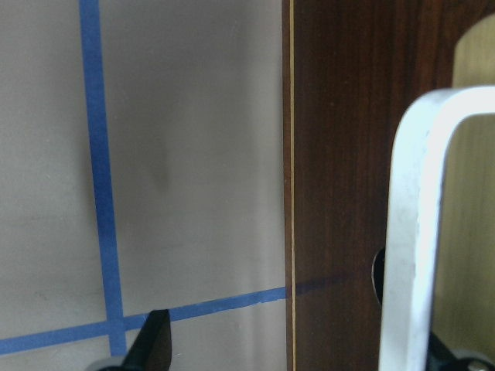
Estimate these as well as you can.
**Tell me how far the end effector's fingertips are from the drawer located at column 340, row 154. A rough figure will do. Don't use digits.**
three inches

